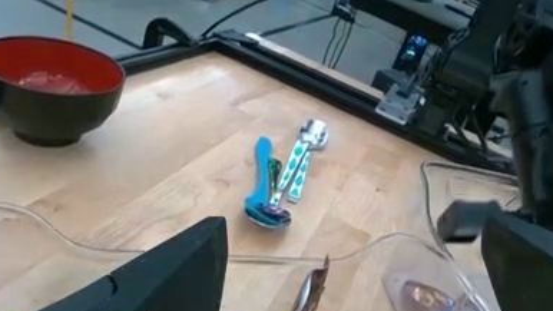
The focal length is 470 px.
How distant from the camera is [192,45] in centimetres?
69.9

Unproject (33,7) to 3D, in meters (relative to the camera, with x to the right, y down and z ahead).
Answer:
(-1.465, -0.897, 2.888)

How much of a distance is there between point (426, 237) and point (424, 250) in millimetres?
25

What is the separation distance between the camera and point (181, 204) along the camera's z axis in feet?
1.337

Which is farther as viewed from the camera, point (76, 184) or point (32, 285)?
point (76, 184)

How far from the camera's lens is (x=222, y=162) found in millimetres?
483

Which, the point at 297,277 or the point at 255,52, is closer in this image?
the point at 297,277

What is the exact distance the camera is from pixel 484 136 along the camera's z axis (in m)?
0.714

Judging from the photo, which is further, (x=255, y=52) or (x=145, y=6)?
(x=145, y=6)

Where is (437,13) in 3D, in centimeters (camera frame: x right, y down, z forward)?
(35.9, -31.6, 100.1)

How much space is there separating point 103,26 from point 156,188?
282.1cm

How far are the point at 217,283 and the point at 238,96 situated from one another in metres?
0.546

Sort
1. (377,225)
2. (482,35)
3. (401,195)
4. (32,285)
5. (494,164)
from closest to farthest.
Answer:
(32,285), (377,225), (401,195), (482,35), (494,164)

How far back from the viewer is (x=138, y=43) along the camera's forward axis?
286.7 centimetres

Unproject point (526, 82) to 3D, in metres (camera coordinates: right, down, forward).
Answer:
(0.192, -0.056, 0.340)

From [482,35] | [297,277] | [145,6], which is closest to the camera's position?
[297,277]

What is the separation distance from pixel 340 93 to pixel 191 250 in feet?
2.145

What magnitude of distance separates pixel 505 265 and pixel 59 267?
0.972ft

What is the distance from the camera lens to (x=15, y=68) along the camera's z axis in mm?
418

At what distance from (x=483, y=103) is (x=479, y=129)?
4.2cm

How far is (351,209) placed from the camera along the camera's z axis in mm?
478

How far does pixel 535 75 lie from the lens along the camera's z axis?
0.337 m

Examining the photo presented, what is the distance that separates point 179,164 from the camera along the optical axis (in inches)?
18.02
